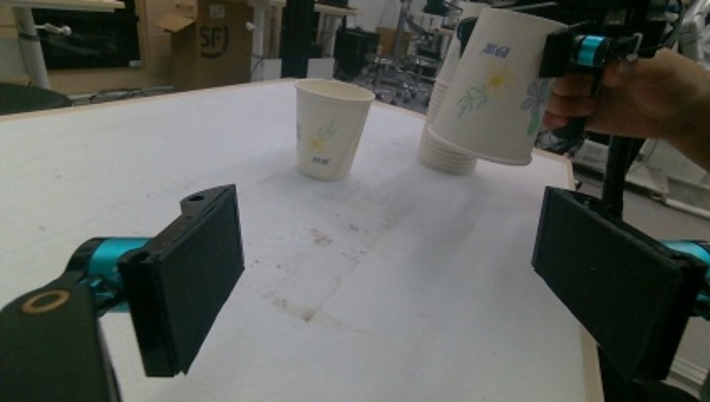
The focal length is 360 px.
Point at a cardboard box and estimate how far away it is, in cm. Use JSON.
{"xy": [205, 25], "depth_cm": 234.8}
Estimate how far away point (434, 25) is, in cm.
378.1
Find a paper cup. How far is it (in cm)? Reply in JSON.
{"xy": [489, 116], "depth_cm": 21.4}
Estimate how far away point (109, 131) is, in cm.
36.1
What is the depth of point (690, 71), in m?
0.26
